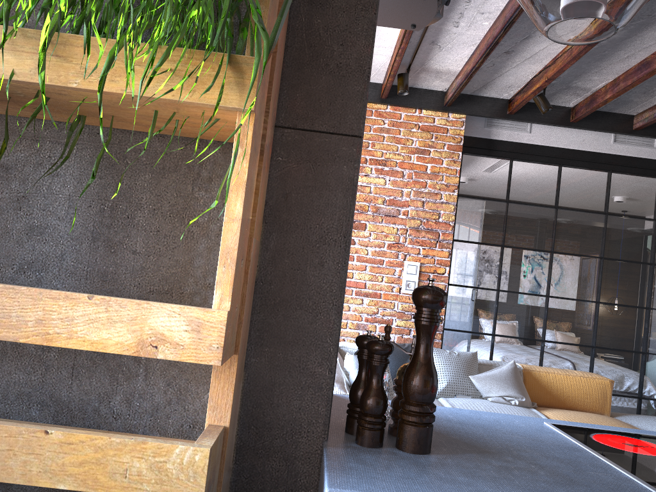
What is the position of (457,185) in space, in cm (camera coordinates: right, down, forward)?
(105, -52, 460)

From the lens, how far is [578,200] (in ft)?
15.8

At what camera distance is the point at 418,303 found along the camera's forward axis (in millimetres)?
929

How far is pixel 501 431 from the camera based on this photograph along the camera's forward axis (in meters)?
1.14

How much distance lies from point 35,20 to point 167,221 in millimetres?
402

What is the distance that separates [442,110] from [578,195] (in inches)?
54.9

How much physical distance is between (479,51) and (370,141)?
1.23 metres

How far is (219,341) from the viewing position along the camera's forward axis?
712 mm

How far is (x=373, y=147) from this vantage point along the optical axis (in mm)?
4599

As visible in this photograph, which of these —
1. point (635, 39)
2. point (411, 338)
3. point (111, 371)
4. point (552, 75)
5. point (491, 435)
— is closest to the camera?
point (111, 371)

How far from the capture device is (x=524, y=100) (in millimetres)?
4245

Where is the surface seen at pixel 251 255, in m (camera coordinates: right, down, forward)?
(-0.11, 0.01, 0.83)

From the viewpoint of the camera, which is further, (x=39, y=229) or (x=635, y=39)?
(x=635, y=39)

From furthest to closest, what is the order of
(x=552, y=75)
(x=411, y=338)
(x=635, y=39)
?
1. (x=411, y=338)
2. (x=552, y=75)
3. (x=635, y=39)

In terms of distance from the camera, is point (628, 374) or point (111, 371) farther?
point (628, 374)

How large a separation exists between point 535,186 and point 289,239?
170 inches

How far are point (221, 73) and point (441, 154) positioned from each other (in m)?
4.06

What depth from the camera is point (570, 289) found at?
478cm

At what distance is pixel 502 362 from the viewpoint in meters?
4.31

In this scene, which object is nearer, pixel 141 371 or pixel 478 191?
pixel 141 371

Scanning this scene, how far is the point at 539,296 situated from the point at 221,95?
14.8ft

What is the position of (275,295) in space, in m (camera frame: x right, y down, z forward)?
(-0.09, 0.08, 0.93)

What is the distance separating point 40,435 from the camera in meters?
0.70
